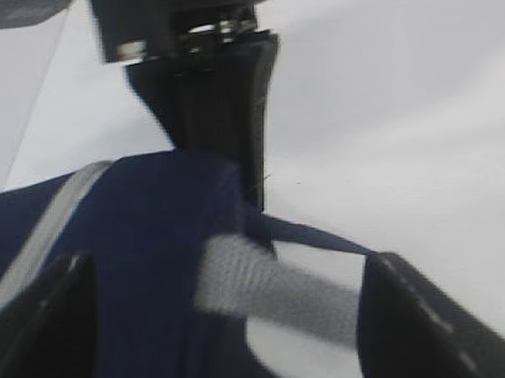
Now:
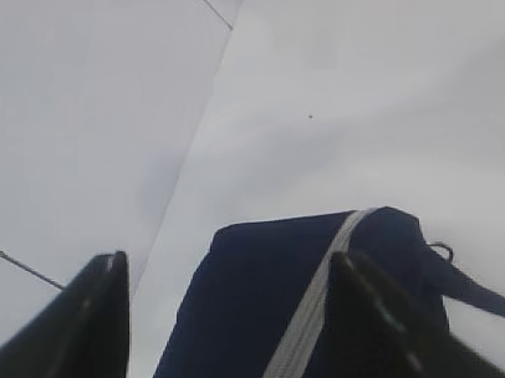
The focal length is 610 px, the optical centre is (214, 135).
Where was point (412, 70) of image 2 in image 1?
[266, 16]
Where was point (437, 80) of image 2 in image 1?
[291, 24]
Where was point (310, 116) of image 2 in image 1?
hidden
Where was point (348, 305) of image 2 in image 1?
on the gripper
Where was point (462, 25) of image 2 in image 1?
out of view
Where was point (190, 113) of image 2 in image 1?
[36, 85]
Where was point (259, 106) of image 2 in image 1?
[109, 69]
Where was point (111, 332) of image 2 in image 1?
on the gripper
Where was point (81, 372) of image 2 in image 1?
on the gripper
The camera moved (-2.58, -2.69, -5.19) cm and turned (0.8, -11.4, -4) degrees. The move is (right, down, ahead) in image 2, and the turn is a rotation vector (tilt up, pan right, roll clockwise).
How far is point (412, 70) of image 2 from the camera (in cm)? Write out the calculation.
Same point in image 1: (266, 16)
Lens distortion: small
With the camera's turn undone = (266, 16) rotated by (-0.8, 11.4, 4) degrees = (400, 29)
Disparity in y = 29 - 70 = -41 px
Pixels from centre = 29 - 135 = -106 px
Depth = (focal length · move down - pixels from centre · move ahead) / disparity = (610 · (-2.69) - (-106) · (-5.19)) / (-41) = (-1640.9 - 550.14) / (-41) = -2191.04 / (-41) = 53.4 cm
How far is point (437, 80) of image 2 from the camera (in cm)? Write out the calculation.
Same point in image 1: (291, 24)
Lens distortion: small
With the camera's turn undone = (291, 24) rotated by (-0.8, 11.4, 4) degrees = (427, 38)
Disparity in y = 38 - 80 = -42 px
Pixels from centre = 38 - 135 = -97 px
Depth = (focal length · move down - pixels from centre · move ahead) / disparity = (610 · (-2.69) - (-97) · (-5.19)) / (-42) = (-1640.9 - 503.43) / (-42) = -2144.33 / (-42) = 51.1 cm
